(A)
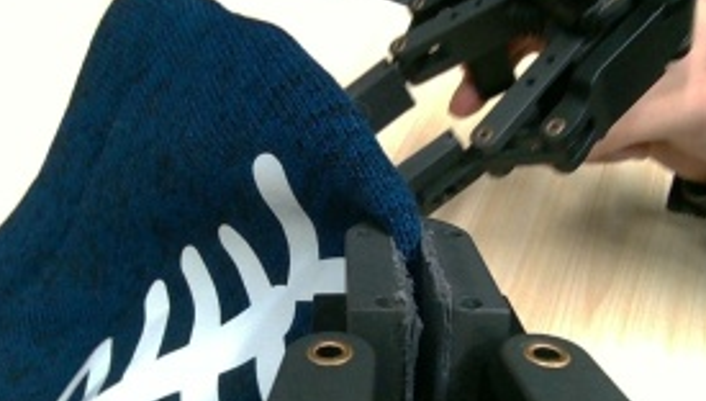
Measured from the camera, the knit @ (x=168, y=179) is 7 in away.
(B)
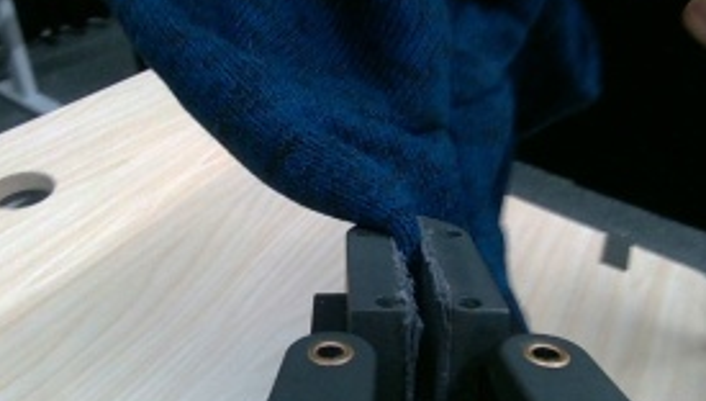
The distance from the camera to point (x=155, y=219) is 17 in.
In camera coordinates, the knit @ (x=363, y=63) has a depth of 6 in.
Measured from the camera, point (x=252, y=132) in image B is 5 in away.
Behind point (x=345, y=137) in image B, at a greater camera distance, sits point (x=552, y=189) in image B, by 55 in.
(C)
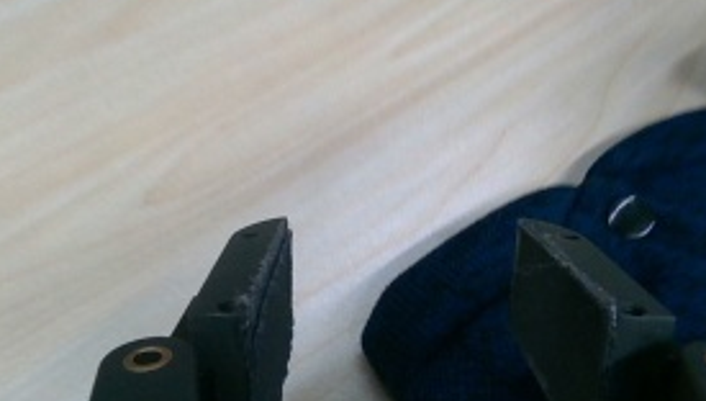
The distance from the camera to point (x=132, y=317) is 6 in.
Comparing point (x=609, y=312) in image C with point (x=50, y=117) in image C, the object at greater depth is point (x=50, y=117) in image C.
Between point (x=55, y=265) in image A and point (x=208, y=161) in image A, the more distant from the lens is point (x=55, y=265) in image A.
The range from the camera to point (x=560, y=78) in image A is 7 in.
